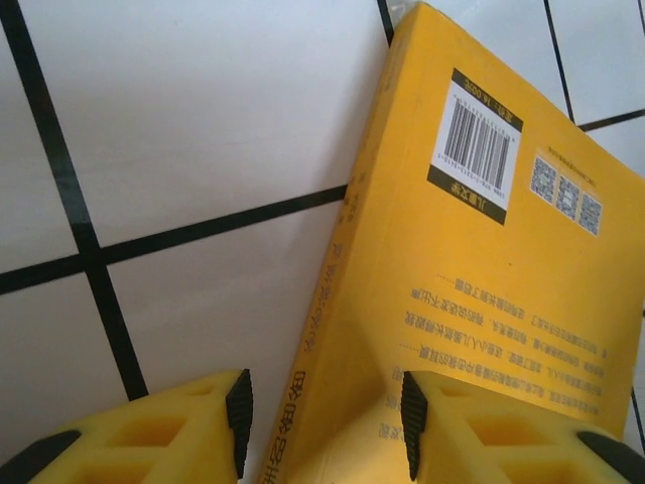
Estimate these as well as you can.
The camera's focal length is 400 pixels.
**Question:** nearer the camera? point (142,170) or point (587,223)
**Answer:** point (142,170)

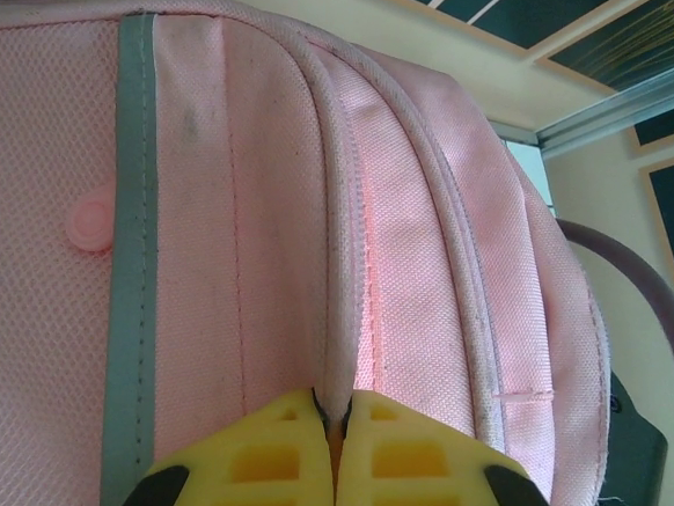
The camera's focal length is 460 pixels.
**Question:** nearer the camera? point (187,349) or point (255,468)
**Answer:** point (255,468)

